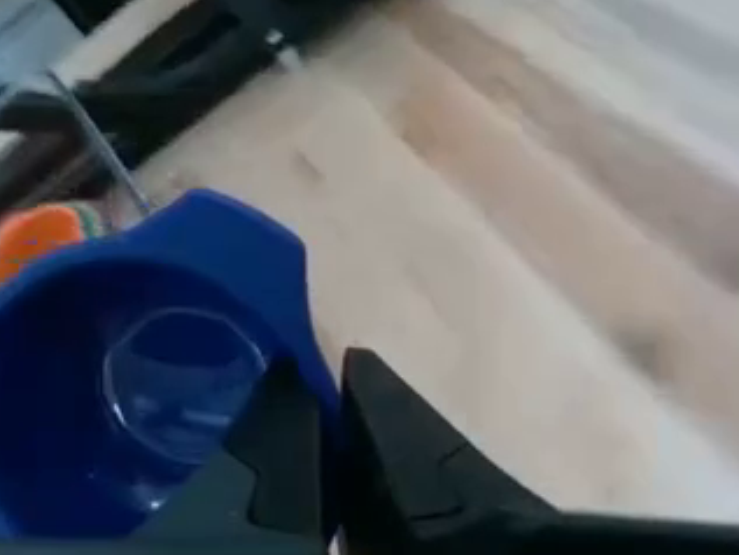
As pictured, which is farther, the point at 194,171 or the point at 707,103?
the point at 194,171

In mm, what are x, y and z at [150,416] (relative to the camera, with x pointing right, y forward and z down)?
(-35, 116, 22)

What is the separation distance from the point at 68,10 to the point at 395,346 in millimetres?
620

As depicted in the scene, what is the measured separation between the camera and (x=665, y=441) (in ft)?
0.942

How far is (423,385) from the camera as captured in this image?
33.0cm

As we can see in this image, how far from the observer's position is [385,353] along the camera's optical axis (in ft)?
1.131

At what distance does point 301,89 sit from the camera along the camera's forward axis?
18.02 inches

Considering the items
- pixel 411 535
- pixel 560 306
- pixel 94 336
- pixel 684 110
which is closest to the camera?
pixel 411 535

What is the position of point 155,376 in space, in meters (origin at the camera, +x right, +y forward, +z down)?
(-0.034, 0.116, 0.016)

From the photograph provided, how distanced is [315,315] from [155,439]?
0.253 meters

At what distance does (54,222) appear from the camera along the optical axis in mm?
367

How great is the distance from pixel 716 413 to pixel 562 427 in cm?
5.0

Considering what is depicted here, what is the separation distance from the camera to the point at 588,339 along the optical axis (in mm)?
316

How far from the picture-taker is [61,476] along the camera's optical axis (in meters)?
0.108

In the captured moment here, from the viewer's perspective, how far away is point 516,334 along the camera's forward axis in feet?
1.074

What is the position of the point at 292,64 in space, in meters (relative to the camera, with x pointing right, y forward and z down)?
(-0.049, 0.466, -0.133)

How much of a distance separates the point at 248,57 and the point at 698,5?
0.245m

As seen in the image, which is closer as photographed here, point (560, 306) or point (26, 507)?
point (26, 507)

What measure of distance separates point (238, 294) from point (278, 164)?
345 mm

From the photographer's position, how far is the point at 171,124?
474 mm

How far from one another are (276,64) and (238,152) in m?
0.070

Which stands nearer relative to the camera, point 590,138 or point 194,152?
point 590,138

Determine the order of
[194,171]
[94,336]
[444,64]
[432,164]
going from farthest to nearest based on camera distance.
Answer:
[194,171]
[444,64]
[432,164]
[94,336]
